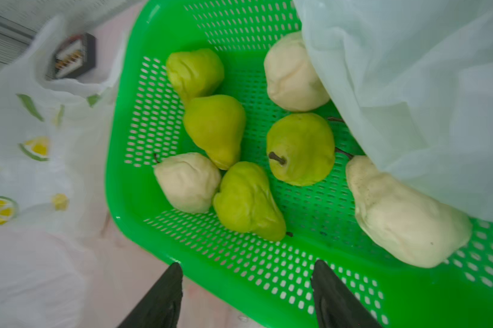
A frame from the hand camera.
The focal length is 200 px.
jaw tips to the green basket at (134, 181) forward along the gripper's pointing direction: 6.1 in
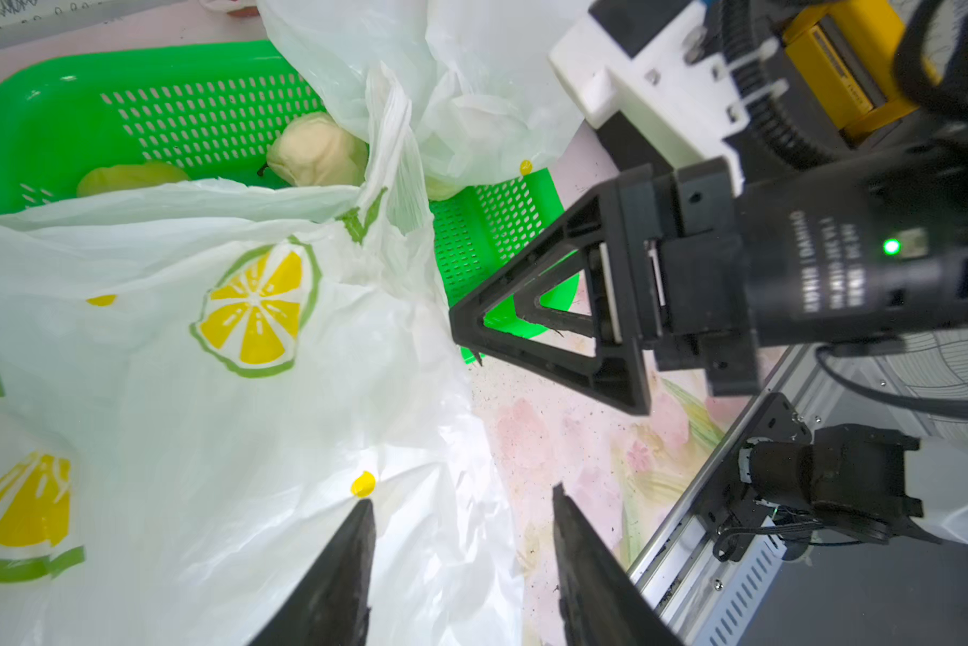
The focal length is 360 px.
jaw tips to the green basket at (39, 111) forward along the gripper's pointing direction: 7.9 in
